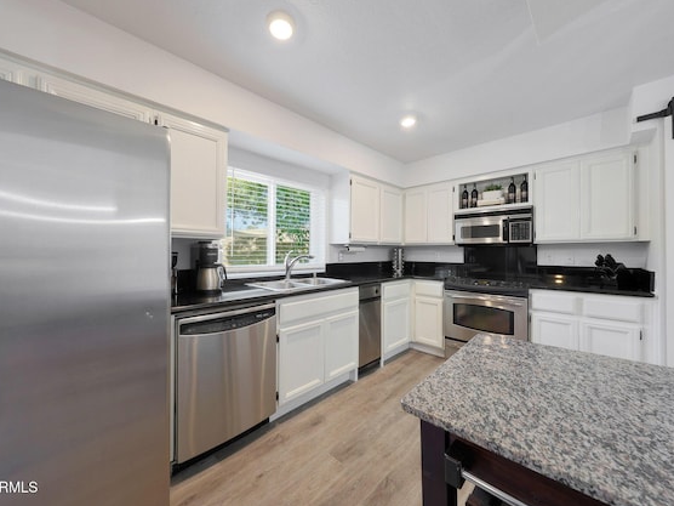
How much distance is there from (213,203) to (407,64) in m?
1.66

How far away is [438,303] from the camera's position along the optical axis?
3.22 m

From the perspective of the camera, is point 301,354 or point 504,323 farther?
point 504,323

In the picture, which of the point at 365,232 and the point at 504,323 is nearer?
the point at 504,323

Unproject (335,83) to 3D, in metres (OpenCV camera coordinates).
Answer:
(-0.01, -1.28, 2.04)

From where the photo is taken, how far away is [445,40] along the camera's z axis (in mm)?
1631

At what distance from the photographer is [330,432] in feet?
6.36

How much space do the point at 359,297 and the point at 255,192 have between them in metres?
1.49

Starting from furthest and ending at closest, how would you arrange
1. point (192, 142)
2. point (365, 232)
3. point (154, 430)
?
point (365, 232)
point (192, 142)
point (154, 430)

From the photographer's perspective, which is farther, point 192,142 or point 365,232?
point 365,232

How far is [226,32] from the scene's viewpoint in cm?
158

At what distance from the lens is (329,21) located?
1502mm

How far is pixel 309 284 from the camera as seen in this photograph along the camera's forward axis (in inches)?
111

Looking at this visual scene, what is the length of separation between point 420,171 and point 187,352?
3405mm

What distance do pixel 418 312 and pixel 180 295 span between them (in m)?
2.62

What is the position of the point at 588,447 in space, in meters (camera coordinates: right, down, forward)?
(0.49, 0.38, 0.52)

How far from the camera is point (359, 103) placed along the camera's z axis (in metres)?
2.32

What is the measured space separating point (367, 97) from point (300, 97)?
559mm

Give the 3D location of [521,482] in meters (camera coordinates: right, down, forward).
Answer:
(0.41, 0.50, 0.59)

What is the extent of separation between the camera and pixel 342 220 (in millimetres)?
3180

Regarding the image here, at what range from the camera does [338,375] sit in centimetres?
249

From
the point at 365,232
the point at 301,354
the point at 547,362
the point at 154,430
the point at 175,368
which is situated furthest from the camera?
the point at 365,232

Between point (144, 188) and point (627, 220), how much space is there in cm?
360
